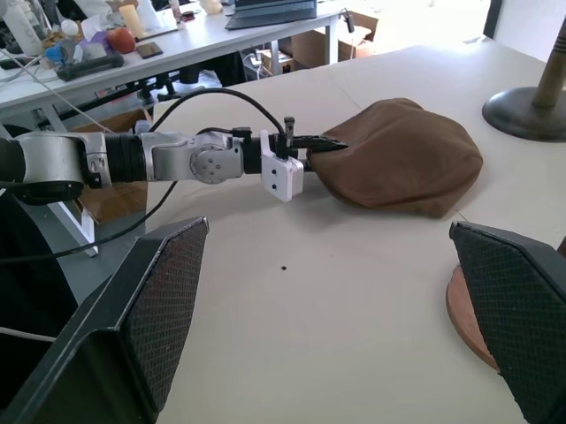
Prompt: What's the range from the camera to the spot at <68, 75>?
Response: ~110.6 centimeters

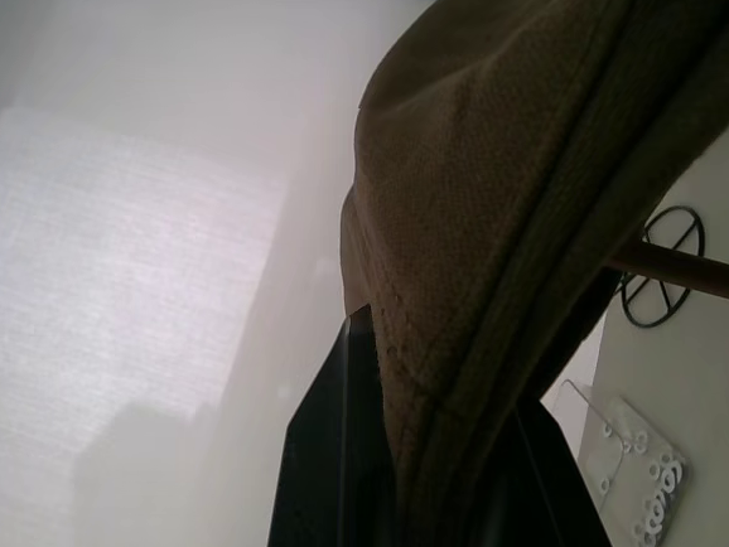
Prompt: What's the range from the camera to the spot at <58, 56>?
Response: ~73.4 centimeters

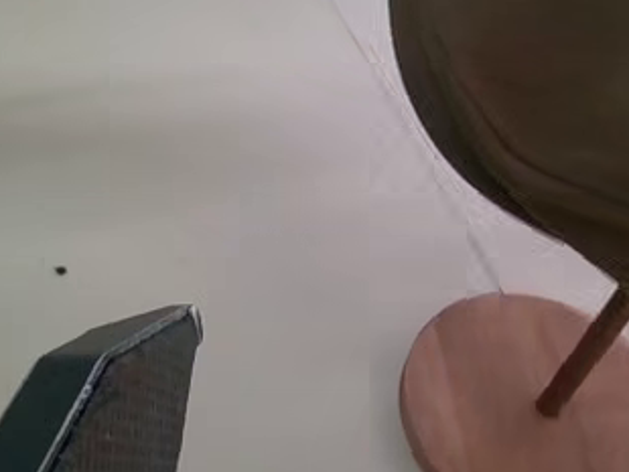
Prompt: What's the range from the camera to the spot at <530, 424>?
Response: ~37.7 centimeters

